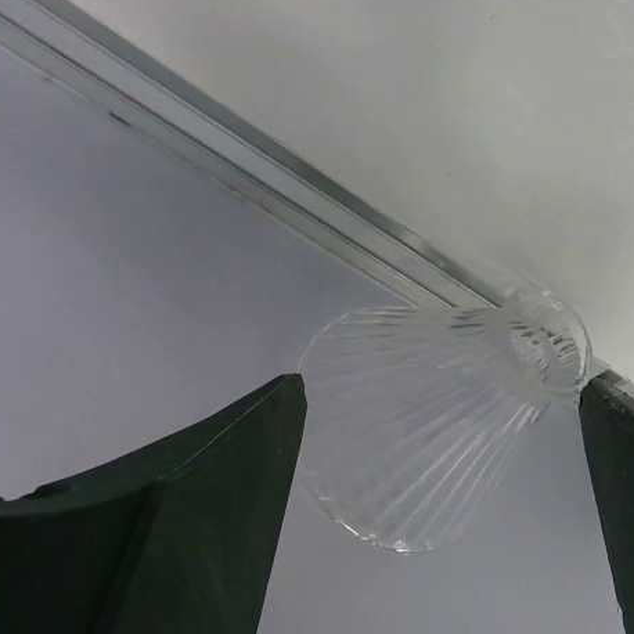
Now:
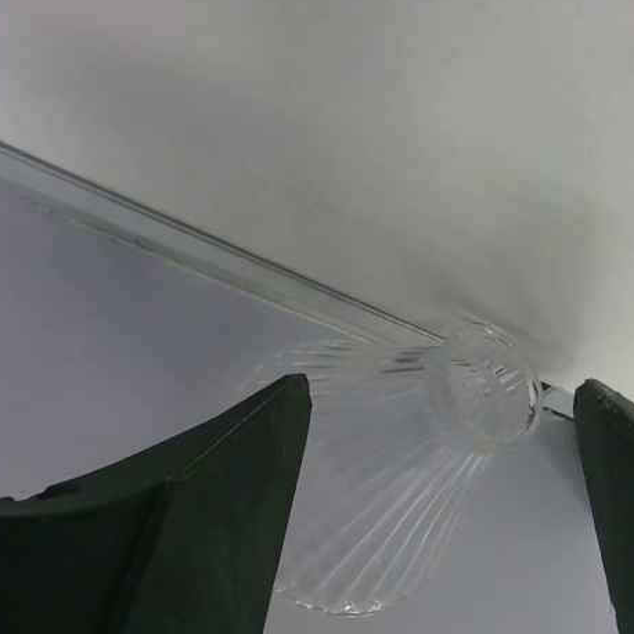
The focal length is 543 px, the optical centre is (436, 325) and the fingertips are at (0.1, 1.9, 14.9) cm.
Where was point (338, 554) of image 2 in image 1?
[392, 495]
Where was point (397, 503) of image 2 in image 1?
[450, 450]
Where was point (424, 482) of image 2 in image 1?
[476, 431]
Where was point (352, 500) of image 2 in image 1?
[409, 443]
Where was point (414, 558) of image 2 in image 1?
[462, 504]
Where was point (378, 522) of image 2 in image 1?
[430, 467]
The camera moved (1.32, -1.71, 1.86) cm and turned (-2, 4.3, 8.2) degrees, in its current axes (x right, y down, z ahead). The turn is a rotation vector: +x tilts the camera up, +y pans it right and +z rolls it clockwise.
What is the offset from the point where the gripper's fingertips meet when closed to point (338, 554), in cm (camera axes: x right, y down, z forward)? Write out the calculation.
Match in image 1: (392, 495)
Lens distortion: small
Without the rotation = (392, 495) rotated by (2, -4.3, -8.2) degrees = (375, 483)
Parallax in y = 483 − 554 = -71 px
Pixels from centre = 483 − 325 = 158 px
Depth = (focal length × move down − pixels from centre × move ahead) ÷ parallax = (543 × (-1.71) − 158 × 1.86) ÷ (-71) = (-928.53 − 293.88) ÷ (-71) = -1222.41 ÷ (-71) = 17.2 cm
Right of the camera = (x − centre x) × depth ÷ focal length = (338 − 436) × 17.2 ÷ 543 = -3.1 cm
Down from the camera = (y − centre y) × depth ÷ focal length = (554 − 325) × 17.2 ÷ 543 = 7.3 cm
From the fingertips = (right, down, depth) − fingertips = (-3.1, 7.3, 17.2) − (0.1, 1.9, 14.9) = (-3.2, 5.4, 2.3) cm
Would closing now pinch that exact spot? no
